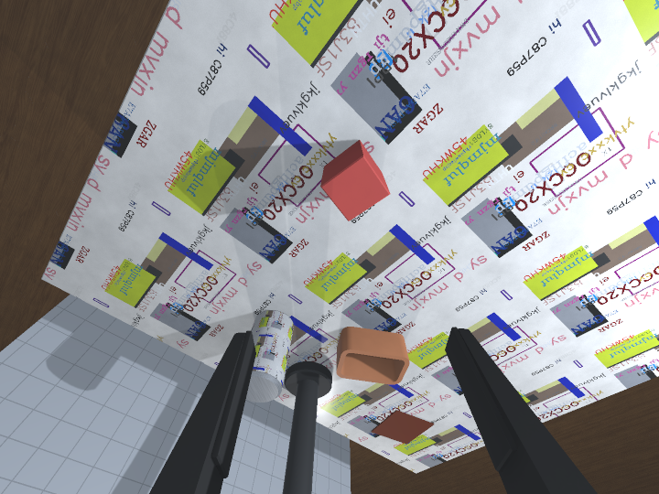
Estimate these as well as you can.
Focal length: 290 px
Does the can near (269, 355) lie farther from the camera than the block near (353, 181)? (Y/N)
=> Y
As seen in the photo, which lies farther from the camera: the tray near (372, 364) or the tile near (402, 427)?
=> the tile
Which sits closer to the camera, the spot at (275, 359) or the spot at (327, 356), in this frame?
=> the spot at (275, 359)
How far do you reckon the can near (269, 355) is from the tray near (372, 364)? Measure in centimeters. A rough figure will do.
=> 20 cm
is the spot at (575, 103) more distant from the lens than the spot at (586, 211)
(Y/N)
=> N
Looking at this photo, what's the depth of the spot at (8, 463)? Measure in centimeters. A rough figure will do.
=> 49 cm
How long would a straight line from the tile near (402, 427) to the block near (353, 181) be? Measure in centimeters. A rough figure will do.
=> 60 cm
